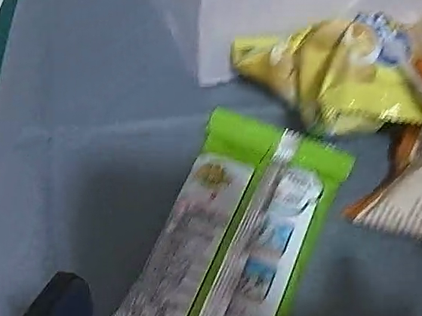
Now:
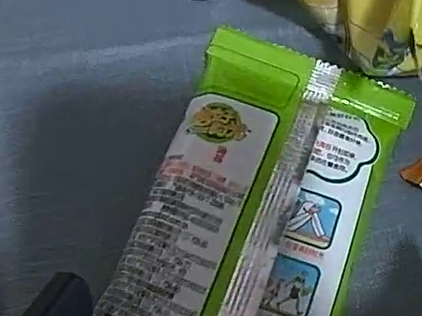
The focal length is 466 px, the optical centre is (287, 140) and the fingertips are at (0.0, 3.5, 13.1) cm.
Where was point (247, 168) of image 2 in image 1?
[230, 205]
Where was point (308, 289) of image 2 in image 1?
[267, 282]
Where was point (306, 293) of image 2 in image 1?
[266, 284]
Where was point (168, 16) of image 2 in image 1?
[179, 99]
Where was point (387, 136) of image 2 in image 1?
[331, 184]
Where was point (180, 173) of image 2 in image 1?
[187, 206]
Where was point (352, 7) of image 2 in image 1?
[302, 89]
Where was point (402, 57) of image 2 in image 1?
[335, 123]
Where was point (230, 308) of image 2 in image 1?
[215, 292]
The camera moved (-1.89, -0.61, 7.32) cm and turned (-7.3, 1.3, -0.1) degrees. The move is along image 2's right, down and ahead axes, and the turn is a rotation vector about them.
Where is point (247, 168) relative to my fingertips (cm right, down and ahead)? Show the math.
In image 1: (230, 205)
Lens distortion: too large to triangulate
Estimated depth ≈ 13.9 cm
Right of the camera = (x - centre x) · depth / focal length = (247 - 287) · 13.9 / 466 = -1.2 cm
Down from the camera = (y - centre y) · depth / focal length = (168 - 140) · 13.9 / 466 = 0.8 cm
From the fingertips = (right, down, depth) - fingertips = (-1.2, 0.8, 13.9) - (0.0, 3.5, 13.1) = (-1.2, -2.7, 0.8) cm
If I closed now, would that point be between the fingertips? no
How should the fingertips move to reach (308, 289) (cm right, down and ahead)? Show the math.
In image 1: (267, 282)
Lens distortion: small
Corrected for the turn = (267, 282) rotated by (7.3, -1.3, 0.1) degrees = (257, 219)
Disparity in y = 219 - 289 = -70 px
Pixels from centre = 219 - 140 = 79 px
Depth = (focal length · move down - pixels from centre · move ahead) / disparity = (466 · (-0.61) - 79 · 7.32) / (-70) = (-284.26 - 578.28) / (-70) = -862.54 / (-70) = 12.3 cm
Right of the camera ≈ 0.6 cm
Down from the camera ≈ 4.1 cm
From the fingertips = (right, down, depth) - fingertips = (0.6, 4.1, 12.3) - (0.0, 3.5, 13.1) = (0.6, 0.6, -0.8) cm
If I closed now, would that point be between the fingertips? yes
